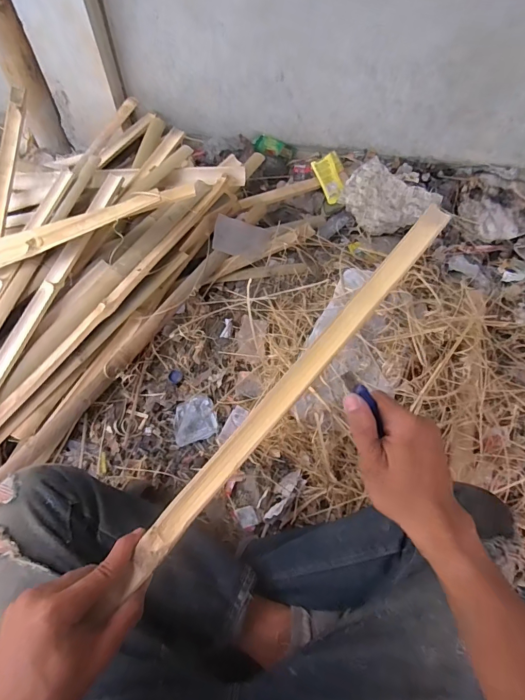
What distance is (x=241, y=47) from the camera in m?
0.91

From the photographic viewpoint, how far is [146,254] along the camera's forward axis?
2.651 feet

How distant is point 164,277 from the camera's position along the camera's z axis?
843 mm

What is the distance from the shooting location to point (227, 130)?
1.08 m

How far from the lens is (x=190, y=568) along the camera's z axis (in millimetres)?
556

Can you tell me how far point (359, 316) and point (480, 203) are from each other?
32.46 inches

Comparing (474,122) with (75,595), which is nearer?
(75,595)

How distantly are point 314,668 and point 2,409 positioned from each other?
64.2 cm

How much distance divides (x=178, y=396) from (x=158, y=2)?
86.1 cm

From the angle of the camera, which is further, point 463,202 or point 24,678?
point 463,202

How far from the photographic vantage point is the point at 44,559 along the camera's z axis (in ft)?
1.55

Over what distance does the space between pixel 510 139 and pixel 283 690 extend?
1.22m

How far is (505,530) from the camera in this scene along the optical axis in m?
0.49

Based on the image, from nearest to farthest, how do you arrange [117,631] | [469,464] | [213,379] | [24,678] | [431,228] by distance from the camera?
1. [24,678]
2. [117,631]
3. [431,228]
4. [469,464]
5. [213,379]

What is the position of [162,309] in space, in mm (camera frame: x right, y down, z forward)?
(-213, -87, 838)

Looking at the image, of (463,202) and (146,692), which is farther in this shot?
(463,202)

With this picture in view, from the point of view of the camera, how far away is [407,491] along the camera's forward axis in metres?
0.33

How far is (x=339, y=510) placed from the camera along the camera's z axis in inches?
28.67

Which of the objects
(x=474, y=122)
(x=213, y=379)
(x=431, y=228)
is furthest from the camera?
(x=474, y=122)

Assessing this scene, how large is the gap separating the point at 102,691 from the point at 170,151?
96.8cm

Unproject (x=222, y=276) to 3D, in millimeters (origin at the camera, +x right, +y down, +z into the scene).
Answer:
(-94, -174, 934)

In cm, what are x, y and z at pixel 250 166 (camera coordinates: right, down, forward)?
(-3.2, -49.2, 105.2)

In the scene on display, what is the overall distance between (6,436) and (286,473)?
51.5 cm
